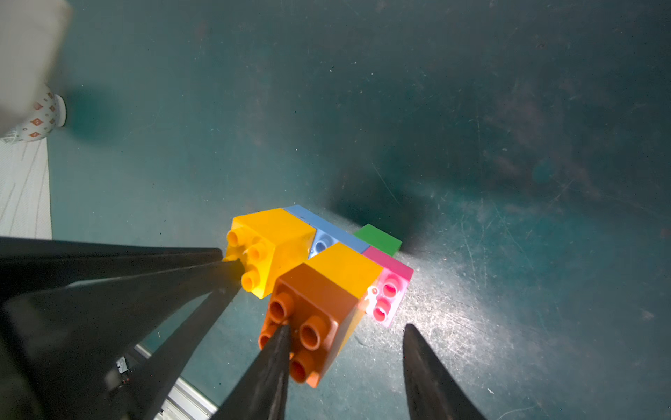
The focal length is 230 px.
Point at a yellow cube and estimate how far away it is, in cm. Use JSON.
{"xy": [269, 237], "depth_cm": 11.4}
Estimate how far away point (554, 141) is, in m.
0.139
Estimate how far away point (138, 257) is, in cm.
10.6
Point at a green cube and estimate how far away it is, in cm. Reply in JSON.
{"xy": [369, 233], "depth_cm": 16.5}
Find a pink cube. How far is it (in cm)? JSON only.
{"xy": [388, 291], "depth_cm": 12.1}
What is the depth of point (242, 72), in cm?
22.2
